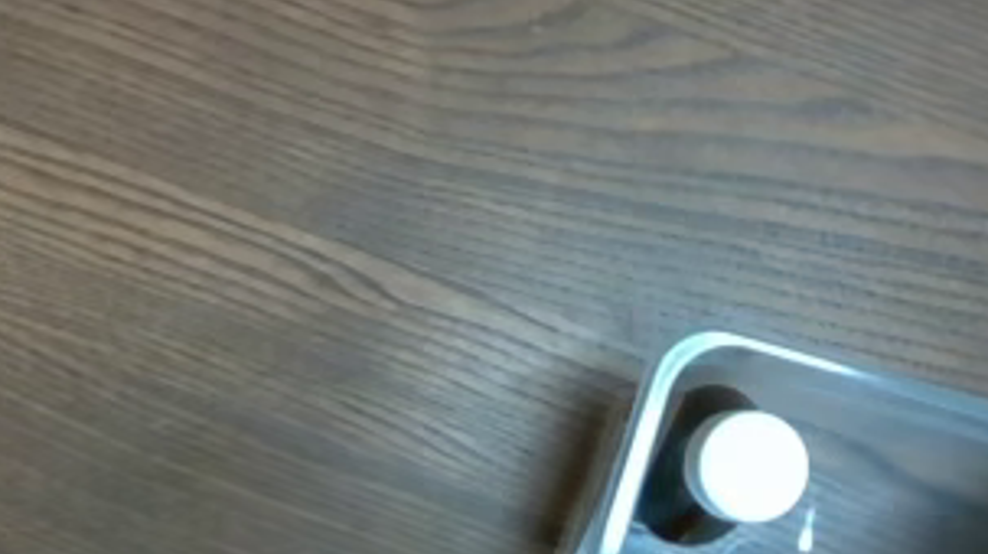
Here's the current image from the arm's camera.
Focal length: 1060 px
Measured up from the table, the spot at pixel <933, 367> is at 0 inches.
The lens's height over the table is 16 inches.
